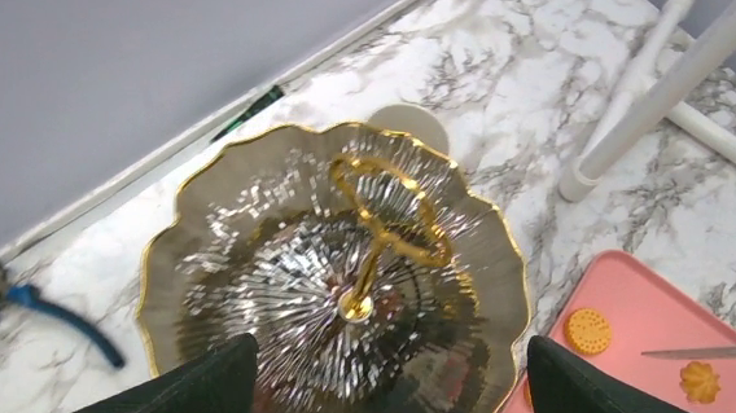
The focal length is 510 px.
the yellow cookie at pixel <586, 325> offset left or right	Right: 181 millimetres.
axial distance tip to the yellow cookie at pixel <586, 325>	215 millimetres.
